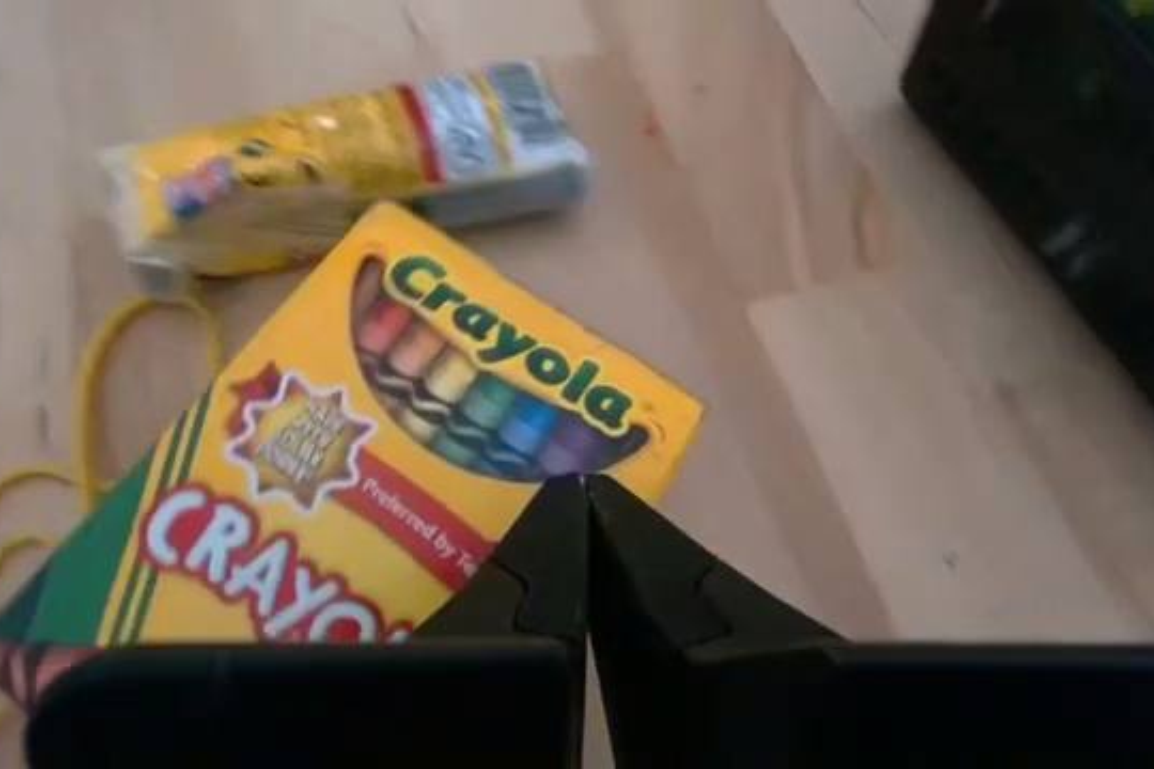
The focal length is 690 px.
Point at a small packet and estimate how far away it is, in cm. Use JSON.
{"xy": [242, 193], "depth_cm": 12.7}
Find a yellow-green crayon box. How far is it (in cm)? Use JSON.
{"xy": [328, 492], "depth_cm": 10.5}
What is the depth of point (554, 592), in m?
0.068
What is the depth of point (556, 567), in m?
0.074
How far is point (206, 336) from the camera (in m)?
0.144
